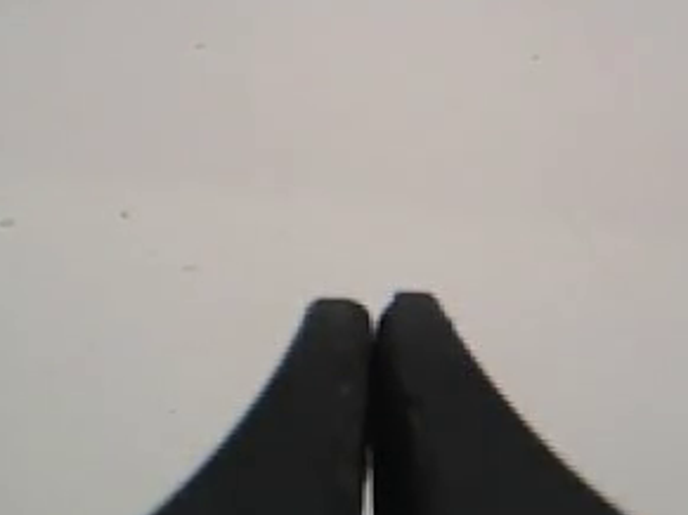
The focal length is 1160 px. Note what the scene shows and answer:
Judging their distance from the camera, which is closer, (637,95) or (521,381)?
(521,381)

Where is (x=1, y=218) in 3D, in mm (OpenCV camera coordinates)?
(-128, -15, 441)

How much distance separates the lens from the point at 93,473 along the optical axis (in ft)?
1.155

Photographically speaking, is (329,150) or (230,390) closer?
(230,390)

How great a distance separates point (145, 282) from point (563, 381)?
0.149 metres

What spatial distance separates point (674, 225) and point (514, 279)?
0.259 feet

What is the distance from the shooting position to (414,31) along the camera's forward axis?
0.580m

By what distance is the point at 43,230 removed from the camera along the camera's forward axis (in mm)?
437

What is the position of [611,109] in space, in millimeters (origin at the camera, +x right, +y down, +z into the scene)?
(124, -68, 532)

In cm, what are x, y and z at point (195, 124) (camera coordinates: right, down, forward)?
(-6.4, -5.7, 49.9)

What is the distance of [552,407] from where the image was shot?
383 millimetres

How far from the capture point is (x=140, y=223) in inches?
17.45

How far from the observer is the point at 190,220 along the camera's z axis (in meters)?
0.447

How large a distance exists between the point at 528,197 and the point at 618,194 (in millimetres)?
38

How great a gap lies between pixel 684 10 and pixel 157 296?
13.97 inches

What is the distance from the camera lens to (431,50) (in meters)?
0.566

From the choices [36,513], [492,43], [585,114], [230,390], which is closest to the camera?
[36,513]

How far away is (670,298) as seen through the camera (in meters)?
0.429

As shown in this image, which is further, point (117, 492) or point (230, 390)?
point (230, 390)

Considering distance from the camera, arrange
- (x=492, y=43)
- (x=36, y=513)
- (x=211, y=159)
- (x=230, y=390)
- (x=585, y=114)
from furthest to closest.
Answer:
(x=492, y=43), (x=585, y=114), (x=211, y=159), (x=230, y=390), (x=36, y=513)

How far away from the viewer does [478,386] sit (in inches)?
3.85

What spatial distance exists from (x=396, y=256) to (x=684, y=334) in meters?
0.106

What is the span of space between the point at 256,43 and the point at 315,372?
1.558ft
